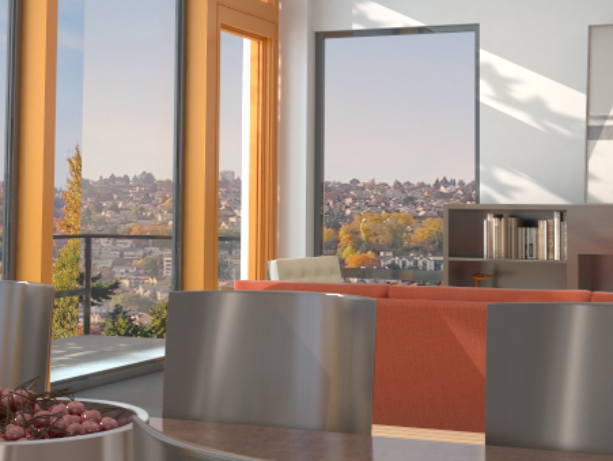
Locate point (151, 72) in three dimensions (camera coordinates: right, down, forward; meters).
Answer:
(-1.07, -1.09, 8.31)

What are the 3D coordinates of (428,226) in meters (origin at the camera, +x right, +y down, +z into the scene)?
(0.97, -0.04, 9.58)

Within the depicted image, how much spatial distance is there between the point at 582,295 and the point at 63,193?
13.0 feet

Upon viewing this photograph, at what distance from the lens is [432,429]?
4546mm

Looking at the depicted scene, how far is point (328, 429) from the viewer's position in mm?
2533

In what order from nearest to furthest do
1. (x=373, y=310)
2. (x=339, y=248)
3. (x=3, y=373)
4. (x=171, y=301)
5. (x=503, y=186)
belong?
(x=373, y=310)
(x=171, y=301)
(x=3, y=373)
(x=503, y=186)
(x=339, y=248)

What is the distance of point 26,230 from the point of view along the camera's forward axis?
690 cm

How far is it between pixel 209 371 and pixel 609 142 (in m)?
6.55

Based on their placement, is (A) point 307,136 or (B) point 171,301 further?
(A) point 307,136

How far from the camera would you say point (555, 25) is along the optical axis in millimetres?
9078

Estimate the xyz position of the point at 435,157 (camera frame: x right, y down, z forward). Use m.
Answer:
(1.03, -0.58, 9.54)

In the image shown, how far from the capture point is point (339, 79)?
32.3 ft

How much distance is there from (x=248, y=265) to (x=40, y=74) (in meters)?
3.15

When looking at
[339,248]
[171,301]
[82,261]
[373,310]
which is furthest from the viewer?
[339,248]

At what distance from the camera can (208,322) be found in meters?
2.64

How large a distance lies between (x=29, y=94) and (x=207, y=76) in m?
1.99

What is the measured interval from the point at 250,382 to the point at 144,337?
578 cm

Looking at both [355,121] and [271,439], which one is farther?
[355,121]

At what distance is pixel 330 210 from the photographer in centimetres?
990

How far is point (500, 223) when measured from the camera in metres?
8.63

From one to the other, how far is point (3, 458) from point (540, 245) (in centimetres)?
706

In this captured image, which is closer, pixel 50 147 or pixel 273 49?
pixel 50 147

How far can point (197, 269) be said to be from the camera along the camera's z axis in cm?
868
